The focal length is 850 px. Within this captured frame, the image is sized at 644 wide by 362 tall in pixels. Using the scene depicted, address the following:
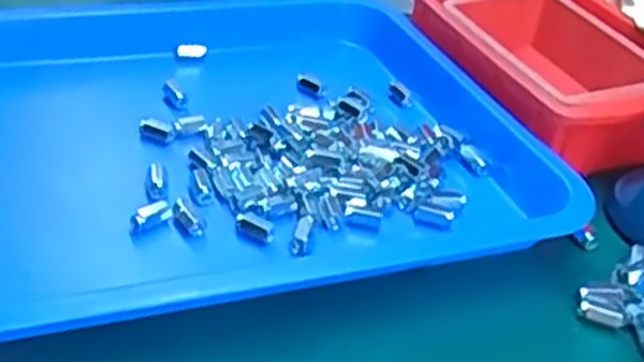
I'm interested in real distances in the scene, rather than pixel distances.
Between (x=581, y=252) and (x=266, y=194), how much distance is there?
186 millimetres

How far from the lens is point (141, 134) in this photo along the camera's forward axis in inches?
20.79

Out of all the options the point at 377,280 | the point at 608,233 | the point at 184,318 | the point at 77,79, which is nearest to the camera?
the point at 184,318

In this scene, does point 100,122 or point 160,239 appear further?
point 100,122

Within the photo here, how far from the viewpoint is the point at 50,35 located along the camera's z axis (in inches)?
23.01

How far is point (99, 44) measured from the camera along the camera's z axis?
0.599 metres

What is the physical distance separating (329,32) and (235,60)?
0.257 feet

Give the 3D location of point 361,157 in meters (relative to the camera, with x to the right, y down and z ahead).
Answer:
(0.023, -0.014, 0.521)

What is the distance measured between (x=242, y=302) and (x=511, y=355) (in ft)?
0.450

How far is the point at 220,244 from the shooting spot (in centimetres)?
46.4

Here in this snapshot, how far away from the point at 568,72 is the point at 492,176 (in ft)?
0.635

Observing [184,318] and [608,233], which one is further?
[608,233]

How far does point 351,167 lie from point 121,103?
167 millimetres

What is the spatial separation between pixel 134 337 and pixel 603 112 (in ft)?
1.022

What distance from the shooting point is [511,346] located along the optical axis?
1.450 ft

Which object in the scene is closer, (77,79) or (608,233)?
(608,233)

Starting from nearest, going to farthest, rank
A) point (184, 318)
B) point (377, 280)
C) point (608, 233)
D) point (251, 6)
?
point (184, 318) → point (377, 280) → point (608, 233) → point (251, 6)

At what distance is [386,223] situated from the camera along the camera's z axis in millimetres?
497

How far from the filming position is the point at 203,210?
477 millimetres

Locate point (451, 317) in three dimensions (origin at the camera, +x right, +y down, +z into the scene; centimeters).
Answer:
(6.7, 7.1, 45.2)

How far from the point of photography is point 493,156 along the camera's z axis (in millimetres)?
563

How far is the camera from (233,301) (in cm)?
42.6

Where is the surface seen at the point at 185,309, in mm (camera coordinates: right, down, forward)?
(-68, 64, 418)
